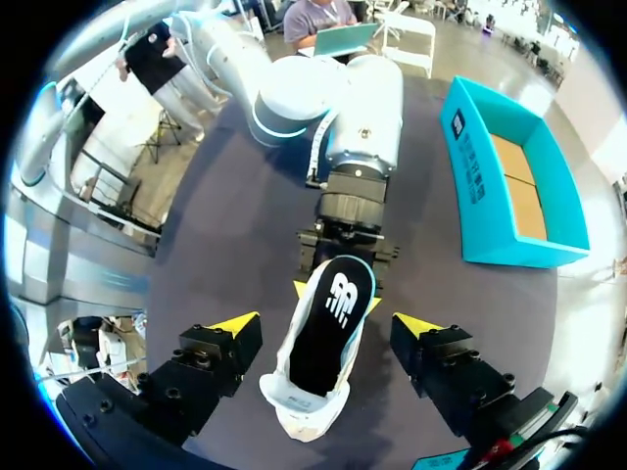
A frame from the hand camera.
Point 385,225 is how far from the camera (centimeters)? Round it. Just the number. 33
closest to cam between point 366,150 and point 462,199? point 366,150
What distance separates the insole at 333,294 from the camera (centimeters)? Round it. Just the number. 20
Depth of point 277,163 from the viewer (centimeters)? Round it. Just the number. 40
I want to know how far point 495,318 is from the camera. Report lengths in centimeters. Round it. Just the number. 26
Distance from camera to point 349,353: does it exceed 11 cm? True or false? true
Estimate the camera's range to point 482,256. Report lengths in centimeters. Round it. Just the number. 25
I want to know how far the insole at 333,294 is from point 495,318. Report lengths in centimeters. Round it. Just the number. 32
